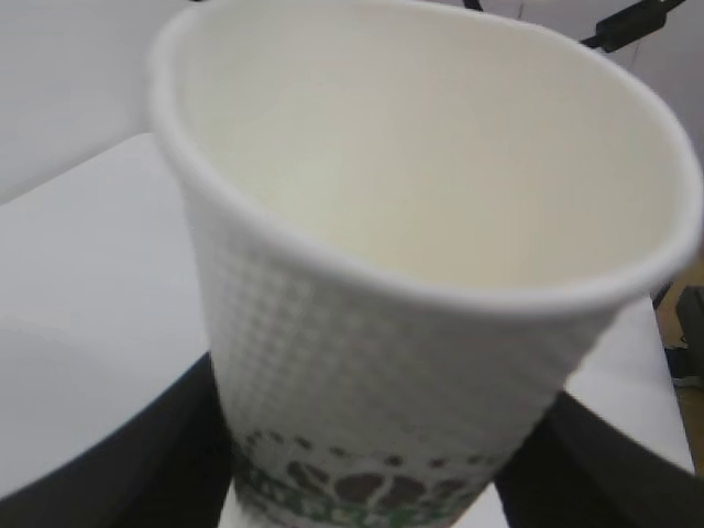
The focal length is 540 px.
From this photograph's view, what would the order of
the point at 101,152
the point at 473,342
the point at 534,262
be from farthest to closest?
1. the point at 101,152
2. the point at 534,262
3. the point at 473,342

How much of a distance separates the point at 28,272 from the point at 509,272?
0.437 meters

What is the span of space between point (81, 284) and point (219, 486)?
37.2 centimetres

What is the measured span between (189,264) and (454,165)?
0.381m

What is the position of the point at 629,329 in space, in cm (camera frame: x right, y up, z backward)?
(21.5, -6.5, -42.3)

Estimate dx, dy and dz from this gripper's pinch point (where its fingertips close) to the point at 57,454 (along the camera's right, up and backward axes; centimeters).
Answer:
(-16.4, -8.3, -17.9)

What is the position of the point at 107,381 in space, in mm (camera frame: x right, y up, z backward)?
(-156, -86, -346)

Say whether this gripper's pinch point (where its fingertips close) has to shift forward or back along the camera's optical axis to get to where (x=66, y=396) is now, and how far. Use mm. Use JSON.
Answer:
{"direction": "forward", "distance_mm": 214}

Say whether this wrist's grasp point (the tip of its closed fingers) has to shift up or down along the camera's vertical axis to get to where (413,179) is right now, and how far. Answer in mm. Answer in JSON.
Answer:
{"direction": "up", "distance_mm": 46}

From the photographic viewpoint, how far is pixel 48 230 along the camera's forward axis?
48.5 cm

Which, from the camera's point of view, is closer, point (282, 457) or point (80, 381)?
point (282, 457)

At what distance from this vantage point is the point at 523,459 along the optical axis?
0.313 feet

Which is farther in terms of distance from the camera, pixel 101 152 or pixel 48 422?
pixel 101 152

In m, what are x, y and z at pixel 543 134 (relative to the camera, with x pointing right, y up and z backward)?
(0.033, 0.019, -0.095)

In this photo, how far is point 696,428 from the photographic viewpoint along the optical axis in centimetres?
34.5

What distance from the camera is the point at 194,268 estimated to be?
17.75 inches

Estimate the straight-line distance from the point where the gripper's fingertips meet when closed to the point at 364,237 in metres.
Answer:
0.035

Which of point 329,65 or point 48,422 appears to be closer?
point 329,65

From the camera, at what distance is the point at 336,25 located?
4.01 inches

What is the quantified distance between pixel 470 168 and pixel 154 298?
0.359m

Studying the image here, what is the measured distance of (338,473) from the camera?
7.8cm

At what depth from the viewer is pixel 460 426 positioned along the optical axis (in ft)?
0.226

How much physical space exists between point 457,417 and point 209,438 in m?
0.051

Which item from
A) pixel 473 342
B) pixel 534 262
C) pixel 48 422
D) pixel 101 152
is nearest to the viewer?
pixel 473 342

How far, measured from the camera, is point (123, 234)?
1.601 feet

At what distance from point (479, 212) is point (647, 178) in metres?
0.039

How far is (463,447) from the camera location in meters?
0.073
